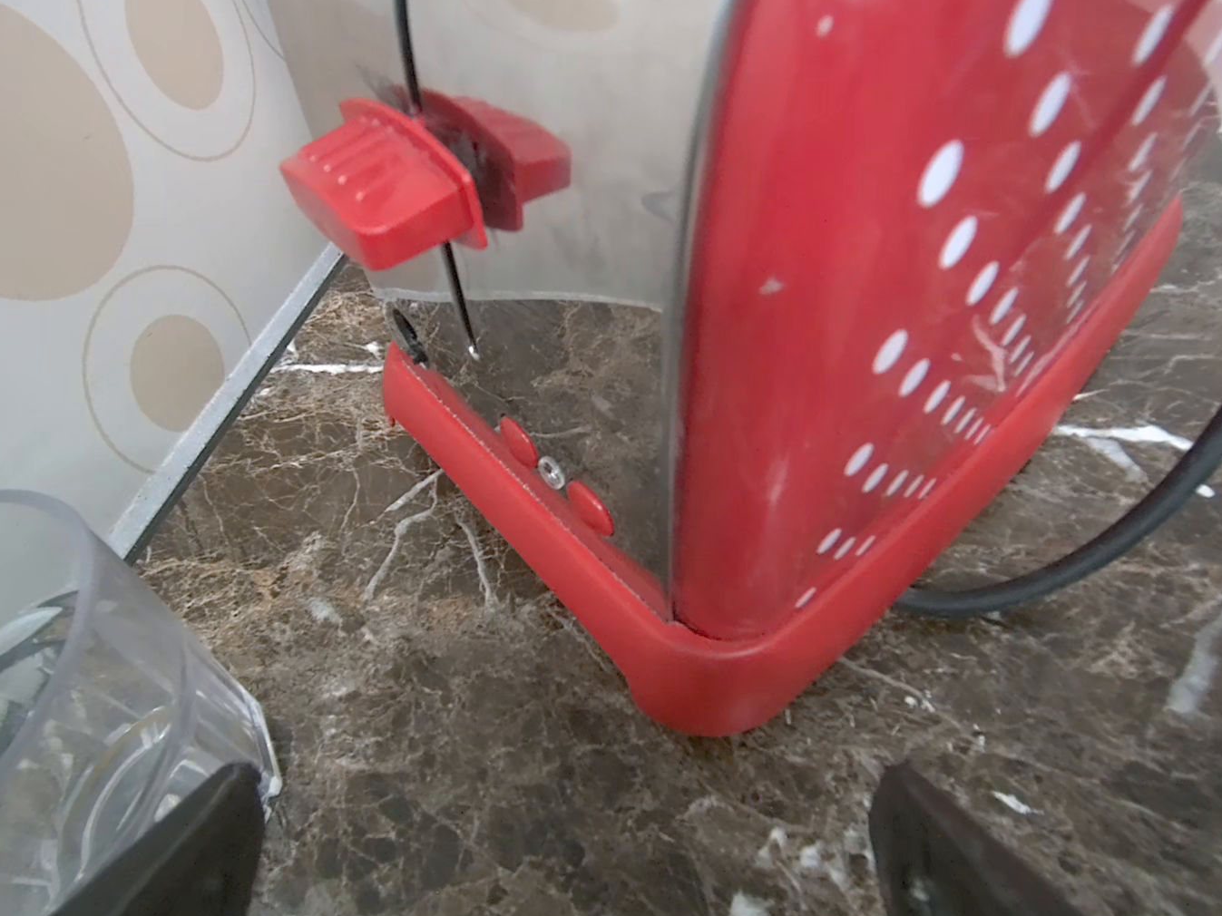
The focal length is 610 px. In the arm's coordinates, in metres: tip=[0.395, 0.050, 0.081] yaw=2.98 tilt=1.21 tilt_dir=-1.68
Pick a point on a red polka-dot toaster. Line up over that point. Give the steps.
Red polka-dot toaster: at (746, 187)
Spot straight below the gripper: (607, 885)
Gap right in the picture ≈ 0.030 m
Gap up in the picture ≈ 0.039 m
Picture right, in the arm's axes = (cos(yaw), sin(yaw)) = (cos(2.98), sin(2.98)) = (-0.987, 0.161)
Picture up, in the arm's axes = (-sin(yaw), cos(yaw)) = (-0.161, -0.987)
Move = gap right · picture right + gap up · picture up = 0.030 · (-0.987, 0.161) + 0.039 · (-0.161, -0.987) = (-0.036, -0.034) m
Goal = tip + move = (0.395, 0.050) + (-0.036, -0.034) = (0.359, 0.016) m
Distance to move = √((-0.036)² + (-0.034)²) = 0.050 m
Lined up before moving (within 0.02 m)? 0.050 ≥ 0.02, so no
